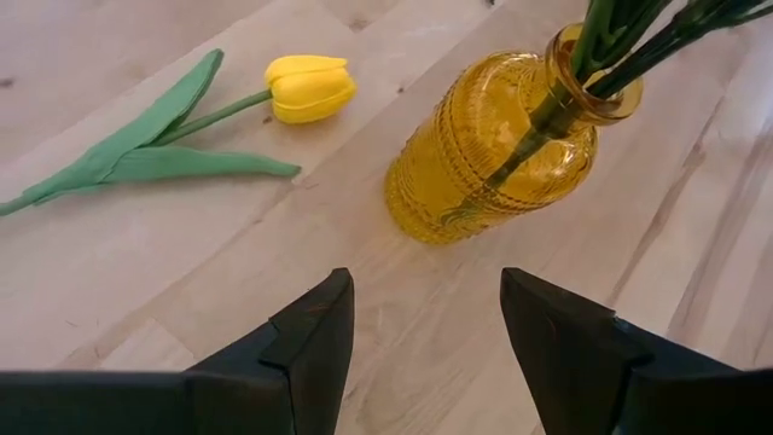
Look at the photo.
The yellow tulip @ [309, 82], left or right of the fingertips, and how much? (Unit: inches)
2.0 left
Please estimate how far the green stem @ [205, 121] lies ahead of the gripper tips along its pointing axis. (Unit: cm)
10.1
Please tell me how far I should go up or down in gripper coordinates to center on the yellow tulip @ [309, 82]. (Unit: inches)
2.1 up
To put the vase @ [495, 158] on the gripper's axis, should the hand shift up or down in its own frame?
up
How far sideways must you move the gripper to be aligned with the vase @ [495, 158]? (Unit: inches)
1.1 right
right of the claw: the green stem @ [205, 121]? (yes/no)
no
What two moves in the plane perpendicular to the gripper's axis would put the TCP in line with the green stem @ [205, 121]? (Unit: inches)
4.0 left and 1.4 up
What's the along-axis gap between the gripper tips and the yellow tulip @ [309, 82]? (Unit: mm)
110
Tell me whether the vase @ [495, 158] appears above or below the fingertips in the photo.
above
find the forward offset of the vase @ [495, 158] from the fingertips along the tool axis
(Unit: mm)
43
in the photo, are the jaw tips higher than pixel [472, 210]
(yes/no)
no
